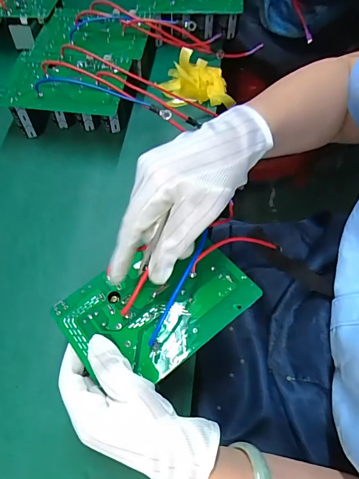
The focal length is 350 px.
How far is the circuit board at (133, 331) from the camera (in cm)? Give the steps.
Endpoints: (80, 361), (229, 259)
Actual span ≈ 16.1 cm
Span in pixels = sqrt((229 - 80)^2 + (361 - 259)^2) = 181 px
Distance from the camera = focal length * actual span / span in pixels = 350 * 16.1 / 181 = 31.1 cm
